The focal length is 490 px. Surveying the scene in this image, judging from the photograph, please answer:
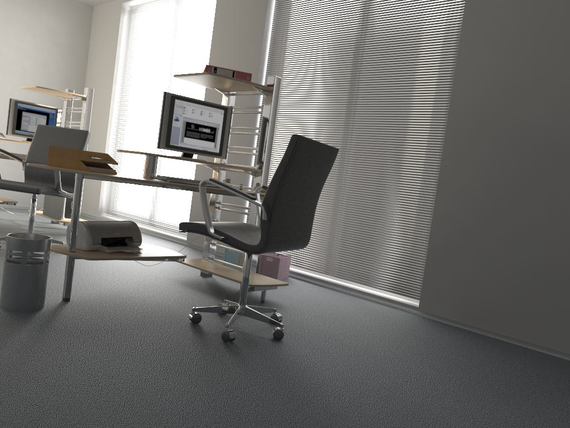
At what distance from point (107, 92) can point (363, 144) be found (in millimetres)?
4228

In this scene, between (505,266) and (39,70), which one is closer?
(505,266)

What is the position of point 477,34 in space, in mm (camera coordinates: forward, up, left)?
(3430, 1243, -1336)

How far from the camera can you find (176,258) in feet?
10.1

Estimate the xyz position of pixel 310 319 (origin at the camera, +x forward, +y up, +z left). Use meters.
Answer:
(3.08, -0.65, -0.16)

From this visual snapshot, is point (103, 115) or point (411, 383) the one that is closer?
point (411, 383)

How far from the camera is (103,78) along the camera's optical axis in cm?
686

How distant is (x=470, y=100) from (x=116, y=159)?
495 cm

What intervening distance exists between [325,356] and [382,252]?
166 centimetres

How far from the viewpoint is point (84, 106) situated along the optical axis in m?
5.37

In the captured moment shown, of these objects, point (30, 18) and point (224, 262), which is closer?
point (224, 262)

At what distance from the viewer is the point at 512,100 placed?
128 inches

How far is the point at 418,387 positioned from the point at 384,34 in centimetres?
288

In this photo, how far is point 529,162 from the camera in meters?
3.17

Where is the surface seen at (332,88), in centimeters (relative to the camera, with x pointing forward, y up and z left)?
(432, 110, -41)

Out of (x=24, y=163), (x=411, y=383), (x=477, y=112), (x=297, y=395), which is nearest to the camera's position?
(x=297, y=395)

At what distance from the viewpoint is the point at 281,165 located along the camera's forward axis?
2.33 meters

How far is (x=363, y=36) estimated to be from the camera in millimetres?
4133

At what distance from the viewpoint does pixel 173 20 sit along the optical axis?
5960mm

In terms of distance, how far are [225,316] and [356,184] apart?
175 centimetres

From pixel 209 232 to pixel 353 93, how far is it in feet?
7.36

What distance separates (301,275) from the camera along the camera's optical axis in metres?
4.36

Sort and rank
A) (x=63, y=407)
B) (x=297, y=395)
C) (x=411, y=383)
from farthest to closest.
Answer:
(x=411, y=383), (x=297, y=395), (x=63, y=407)
